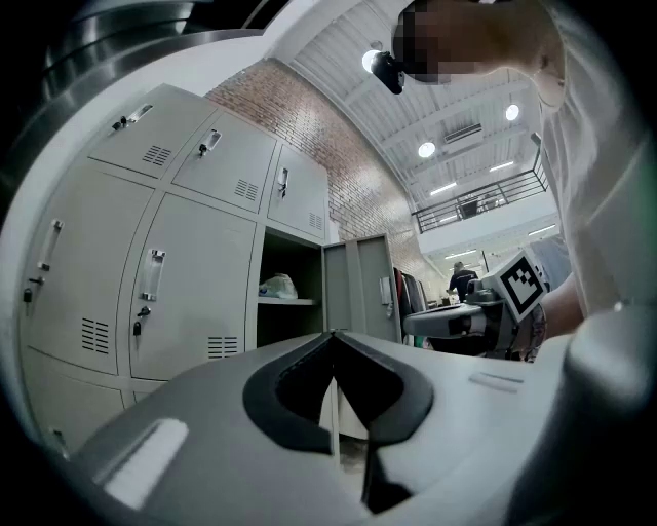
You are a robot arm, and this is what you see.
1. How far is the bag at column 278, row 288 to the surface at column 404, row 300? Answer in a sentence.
The direct distance between the bag at column 278, row 288 and the surface at column 404, row 300 works out to 0.872 meters.
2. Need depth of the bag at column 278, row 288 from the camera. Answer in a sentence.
The z-distance from the camera to the bag at column 278, row 288 is 0.515 meters.
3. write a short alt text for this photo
a gripper in front of grey metal lockers, one of them with its door open.
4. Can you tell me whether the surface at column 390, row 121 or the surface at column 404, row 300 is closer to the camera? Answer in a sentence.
Weighing the surface at column 390, row 121 against the surface at column 404, row 300 for camera distance, the nearer is the surface at column 404, row 300.
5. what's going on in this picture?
a fisheye wrist view shows a gripper near a bank of grey lockers, one open with a plastic bag on its shelf, while a person with a blurred face stands on the right in a big room with a brick wall and a high white ceiling.
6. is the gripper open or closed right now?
it looks at least partly open, with a gap between the black fingers.
